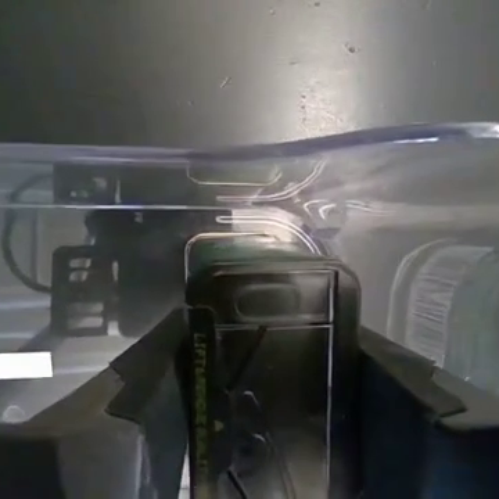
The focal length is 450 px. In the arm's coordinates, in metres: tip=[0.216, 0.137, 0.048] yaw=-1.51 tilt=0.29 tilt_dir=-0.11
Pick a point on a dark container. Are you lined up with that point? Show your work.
Dark container: at (261, 366)
Spot straight below the gripper: (256, 327)
Gap right in the image ~ -0.003 m
Gap up in the image ~ -0.001 m
Image right, in the arm's axes = (cos(yaw), sin(yaw)) = (cos(-1.51), sin(-1.51)) = (0.061, -0.998)
Image up, in the arm's axes = (-sin(yaw), cos(yaw)) = (0.998, 0.061)
Move = gap right * image right + gap up * image up = -0.003 * (0.061, -0.998) + (-0.001) * (0.998, 0.061) = (-0.001, 0.003) m
Goal = tip + move = (0.216, 0.137) + (-0.001, 0.003) = (0.215, 0.140) m
Distance to move = sqrt((-0.001)**2 + 0.003**2) = 0.003 m
Lined up (within 0.02 m)? 0.003 < 0.02, so yes
